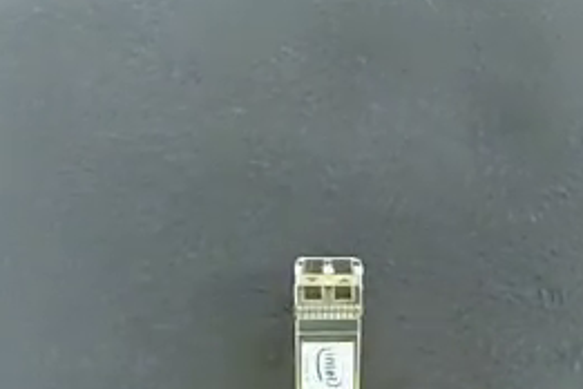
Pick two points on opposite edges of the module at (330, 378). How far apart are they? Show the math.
Physical span ≈ 1.4 cm
Opposite edges: (295, 378), (360, 378)
Apparent span = 360 - 295 = 65 px
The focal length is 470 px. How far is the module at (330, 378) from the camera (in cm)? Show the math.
Depth = focal length × physical span / apparent span = 470 × 1.4 / 65 = 10.1 cm
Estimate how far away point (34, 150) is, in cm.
12.0
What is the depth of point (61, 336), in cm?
11.4
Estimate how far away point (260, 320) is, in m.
0.111
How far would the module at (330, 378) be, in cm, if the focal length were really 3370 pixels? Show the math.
Depth = focal length × physical span / apparent span = 3370 × 1.4 / 65 = 72.6 cm
